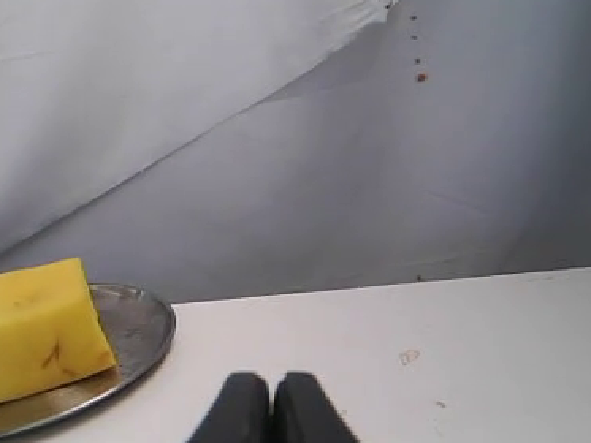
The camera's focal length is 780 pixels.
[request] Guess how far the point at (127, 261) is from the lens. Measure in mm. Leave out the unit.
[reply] 981
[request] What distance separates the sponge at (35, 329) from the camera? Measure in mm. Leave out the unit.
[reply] 582
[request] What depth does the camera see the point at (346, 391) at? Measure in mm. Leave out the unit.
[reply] 558
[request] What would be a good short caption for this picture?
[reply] Yellow block on a metal plate
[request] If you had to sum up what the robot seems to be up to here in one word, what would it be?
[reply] Manipulation
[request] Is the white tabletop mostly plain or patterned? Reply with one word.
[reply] Plain
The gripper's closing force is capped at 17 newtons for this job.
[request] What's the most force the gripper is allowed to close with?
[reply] The gripper may close with at most 17 newtons.
